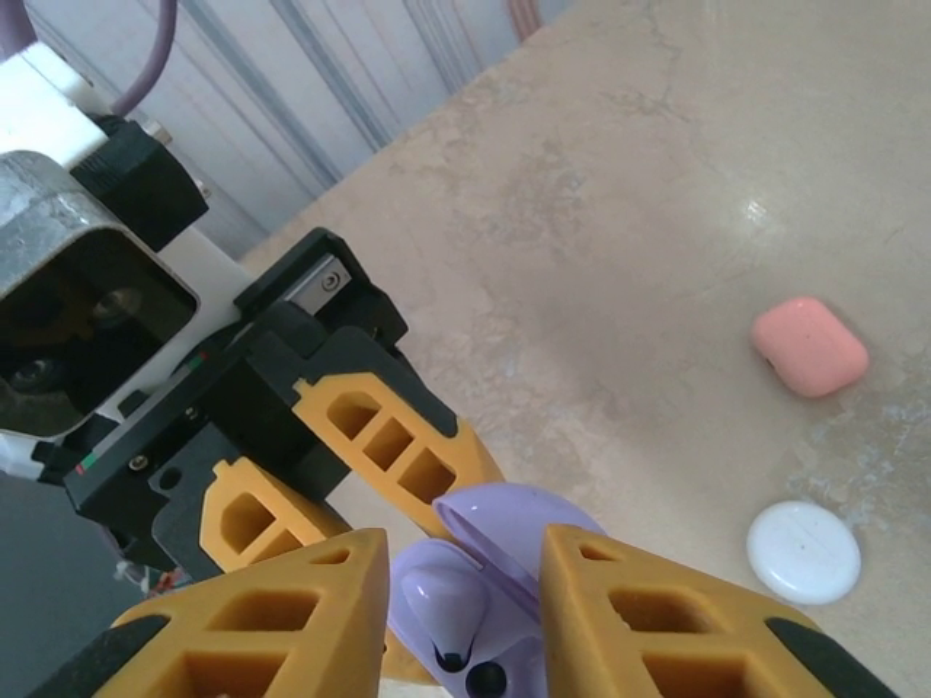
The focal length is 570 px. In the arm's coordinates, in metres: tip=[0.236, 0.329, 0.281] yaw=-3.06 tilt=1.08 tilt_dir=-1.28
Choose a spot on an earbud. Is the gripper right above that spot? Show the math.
Earbud: at (448, 611)
Where the gripper would land: (498, 570)
Error right in the image ≈ -0.010 m
Error up in the image ≈ -0.007 m
Image right, in the arm's axes = (cos(yaw), sin(yaw)) = (cos(-3.06), sin(-3.06)) = (-0.997, -0.082)
Image up, in the arm's axes = (-sin(yaw), cos(yaw)) = (0.082, -0.997)
Move = error right · image right + error up · image up = -0.010 · (-0.997, -0.082) + (-0.007) · (0.082, -0.997) = (0.009, 0.008) m
Goal = tip + move = (0.236, 0.329) + (0.009, 0.008) = (0.245, 0.337) m
Length of the move = √(0.009² + 0.008²) = 0.012 m
Lined up (within 0.02 m)? 0.012 < 0.02, so yes
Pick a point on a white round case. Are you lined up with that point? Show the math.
White round case: at (803, 553)
Where the gripper would land: (498, 570)
Error right in the image ≈ 0.082 m
Error up in the image ≈ 0.044 m
Image right, in the arm's axes = (cos(yaw), sin(yaw)) = (cos(-3.06), sin(-3.06)) = (-0.997, -0.082)
Image up, in the arm's axes = (-sin(yaw), cos(yaw)) = (0.082, -0.997)
Move = error right · image right + error up · image up = 0.082 · (-0.997, -0.082) + 0.044 · (0.082, -0.997) = (-0.078, -0.051) m
Goal = tip + move = (0.236, 0.329) + (-0.078, -0.051) = (0.158, 0.278) m
Length of the move = √((-0.078)² + (-0.051)²) = 0.093 m
Lined up (within 0.02 m)? 0.093 ≥ 0.02, so no
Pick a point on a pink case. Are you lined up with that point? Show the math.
Pink case: at (809, 346)
Where the gripper would land: (498, 570)
Error right in the image ≈ 0.116 m
Error up in the image ≈ 0.155 m
Image right, in the arm's axes = (cos(yaw), sin(yaw)) = (cos(-3.06), sin(-3.06)) = (-0.997, -0.082)
Image up, in the arm's axes = (-sin(yaw), cos(yaw)) = (0.082, -0.997)
Move = error right · image right + error up · image up = 0.116 · (-0.997, -0.082) + 0.155 · (0.082, -0.997) = (-0.103, -0.164) m
Goal = tip + move = (0.236, 0.329) + (-0.103, -0.164) = (0.133, 0.165) m
Length of the move = √((-0.103)² + (-0.164)²) = 0.194 m
Lined up (within 0.02 m)? 0.194 ≥ 0.02, so no
